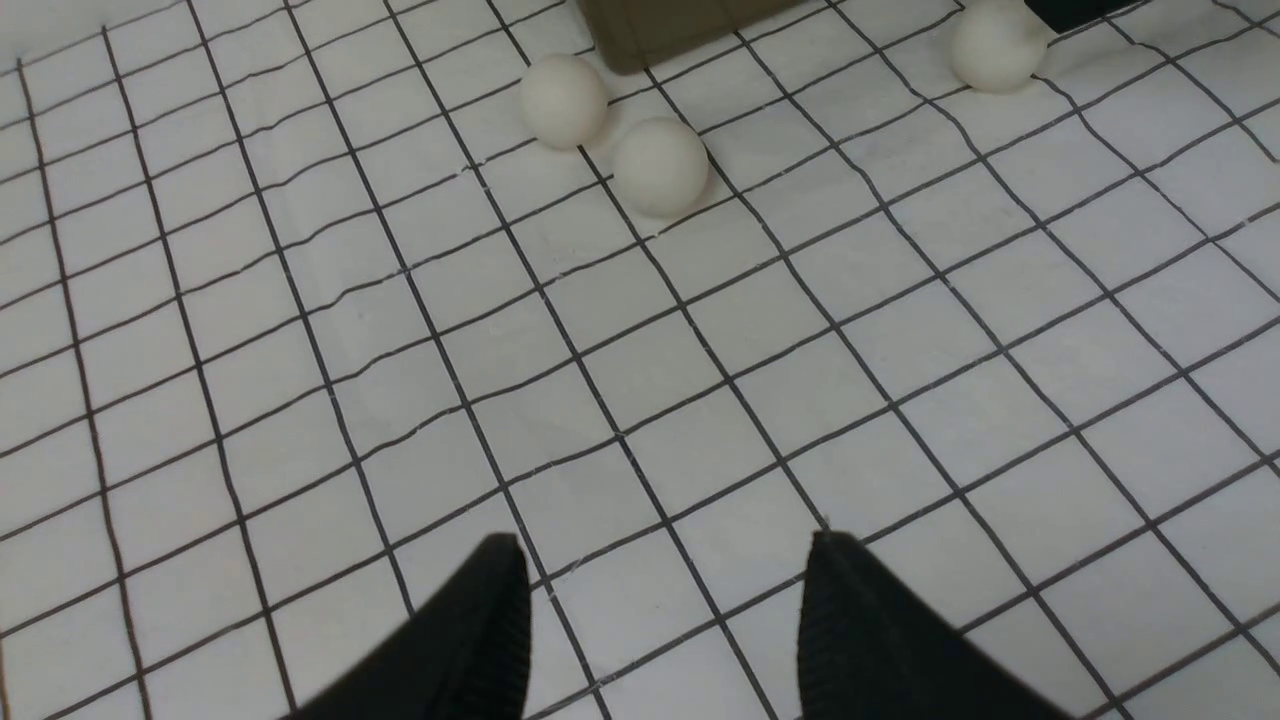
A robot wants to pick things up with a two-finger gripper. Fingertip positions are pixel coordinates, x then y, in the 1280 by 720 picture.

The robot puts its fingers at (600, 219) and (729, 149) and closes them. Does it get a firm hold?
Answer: Yes

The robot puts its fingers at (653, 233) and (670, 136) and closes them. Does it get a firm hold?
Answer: Yes

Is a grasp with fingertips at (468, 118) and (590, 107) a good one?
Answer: No

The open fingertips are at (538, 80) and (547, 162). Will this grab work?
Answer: Yes

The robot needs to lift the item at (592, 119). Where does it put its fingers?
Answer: [[489, 123], [645, 103]]

